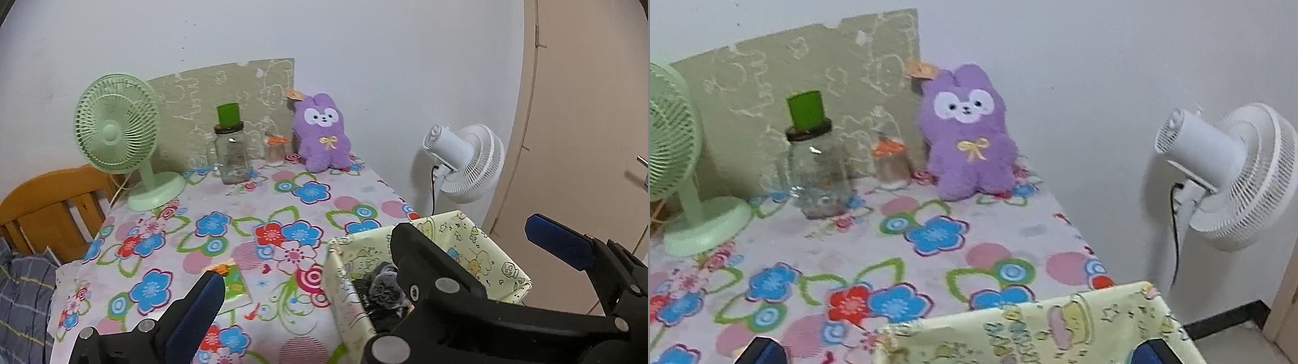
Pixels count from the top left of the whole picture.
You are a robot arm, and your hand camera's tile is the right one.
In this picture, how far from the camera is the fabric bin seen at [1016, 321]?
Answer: 11 in
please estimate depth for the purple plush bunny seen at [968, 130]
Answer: 24 in
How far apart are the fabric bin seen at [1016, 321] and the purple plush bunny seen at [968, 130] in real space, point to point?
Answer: 15 in
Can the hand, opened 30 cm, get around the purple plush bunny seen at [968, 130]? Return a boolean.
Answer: True
